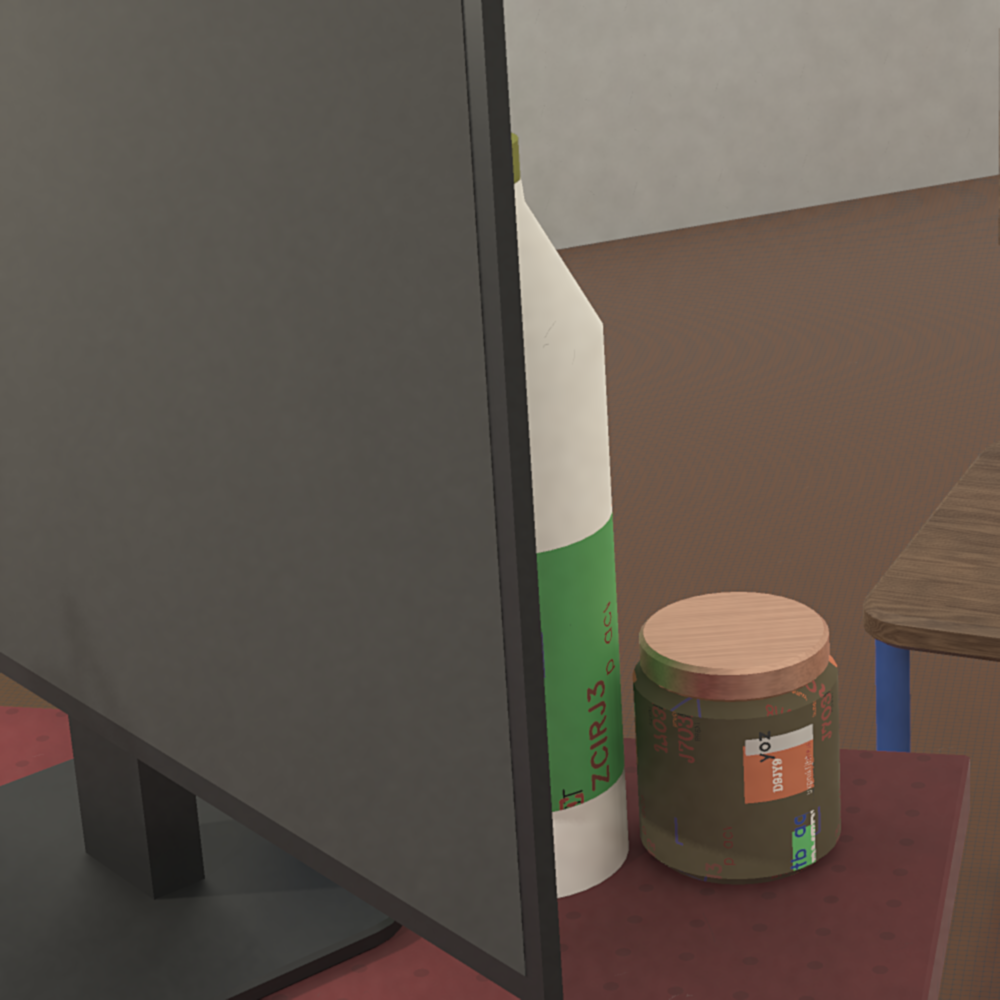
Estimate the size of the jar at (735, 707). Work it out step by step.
Actual size ≈ 12.3 cm
Edges: (731, 592), (743, 883)
Size in pixels = √((743 − 731)² + (883 − 592)²) = 291 px
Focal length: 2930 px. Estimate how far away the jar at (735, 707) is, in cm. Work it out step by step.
Distance = focal length × actual size / size in pixels = 2930 × 12.3 / 291 = 123.8 cm
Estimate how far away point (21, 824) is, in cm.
127.3
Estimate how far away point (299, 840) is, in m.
1.070
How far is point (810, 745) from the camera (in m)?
1.189
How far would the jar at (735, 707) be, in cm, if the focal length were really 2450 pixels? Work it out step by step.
Distance = focal length × actual size / size in pixels = 2450 × 12.3 / 291 = 103.6 cm
